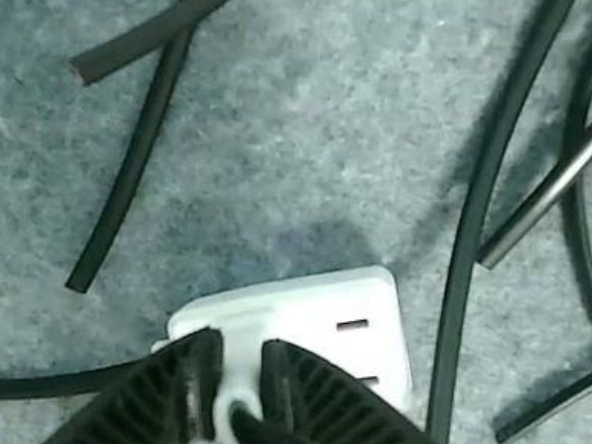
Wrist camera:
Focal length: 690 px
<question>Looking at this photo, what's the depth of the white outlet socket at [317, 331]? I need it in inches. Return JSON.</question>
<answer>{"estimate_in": 5.1}</answer>
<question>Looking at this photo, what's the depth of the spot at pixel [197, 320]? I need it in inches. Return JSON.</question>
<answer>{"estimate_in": 5.3}</answer>
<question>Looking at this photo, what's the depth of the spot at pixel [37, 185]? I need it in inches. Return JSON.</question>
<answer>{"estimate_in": 5.3}</answer>
